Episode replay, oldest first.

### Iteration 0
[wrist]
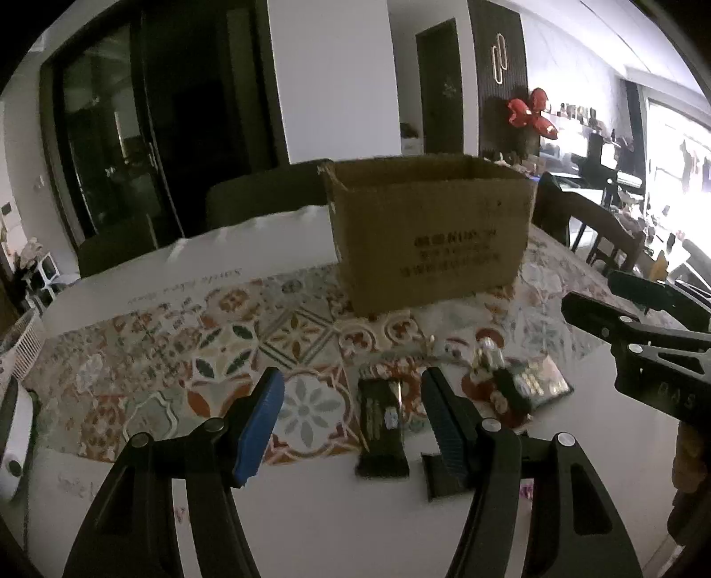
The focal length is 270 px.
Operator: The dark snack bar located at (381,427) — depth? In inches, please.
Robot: The depth at the dark snack bar located at (381,427) is 7.8 inches.

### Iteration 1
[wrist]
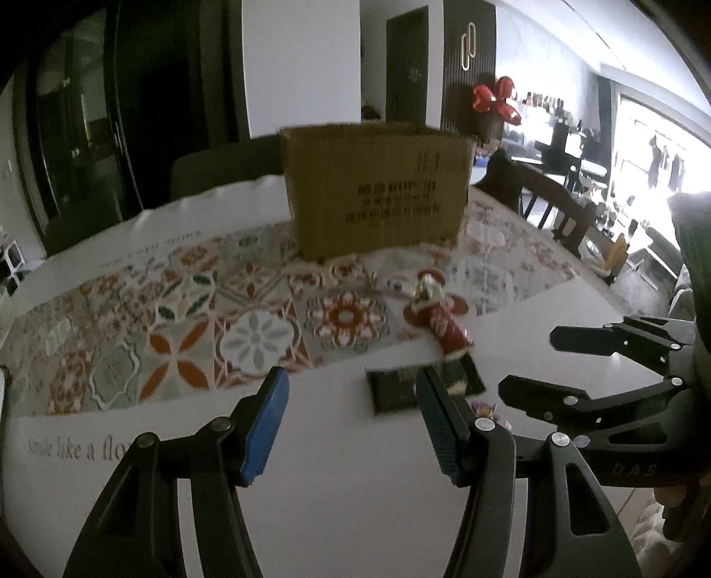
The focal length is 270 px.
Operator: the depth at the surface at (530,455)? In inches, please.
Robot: Relative to the camera, the surface at (530,455) sits at a depth of 2.4 inches.
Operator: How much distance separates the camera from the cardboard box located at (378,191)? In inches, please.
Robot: Seen from the camera, the cardboard box located at (378,191) lies at a depth of 11.5 inches.
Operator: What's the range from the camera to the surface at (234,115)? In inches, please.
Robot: From the viewpoint of this photo, the surface at (234,115) is 40.0 inches away.
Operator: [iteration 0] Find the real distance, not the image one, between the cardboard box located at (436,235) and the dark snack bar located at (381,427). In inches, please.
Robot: The segment joining the cardboard box located at (436,235) and the dark snack bar located at (381,427) has a length of 7.3 inches.
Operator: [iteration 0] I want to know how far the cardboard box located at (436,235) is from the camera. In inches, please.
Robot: The cardboard box located at (436,235) sits 10.2 inches from the camera.
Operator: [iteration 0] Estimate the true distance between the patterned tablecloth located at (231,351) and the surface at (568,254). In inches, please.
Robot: Measured point to point, the patterned tablecloth located at (231,351) and the surface at (568,254) are 22.2 inches apart.
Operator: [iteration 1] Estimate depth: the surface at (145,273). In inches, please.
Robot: The estimated depth of the surface at (145,273) from the camera is 13.2 inches.
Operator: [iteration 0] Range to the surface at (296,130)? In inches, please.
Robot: The surface at (296,130) appears at a camera distance of 43.8 inches.
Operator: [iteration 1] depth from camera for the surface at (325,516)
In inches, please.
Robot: The image puts the surface at (325,516) at a depth of 5.3 inches.
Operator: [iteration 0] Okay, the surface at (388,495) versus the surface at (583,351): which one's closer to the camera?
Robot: Out of the surface at (388,495) and the surface at (583,351), closest to the camera is the surface at (388,495).
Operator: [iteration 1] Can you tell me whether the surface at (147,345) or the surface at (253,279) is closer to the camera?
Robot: Comparing how far the surface at (147,345) and the surface at (253,279) are from the camera, the nearer is the surface at (147,345).
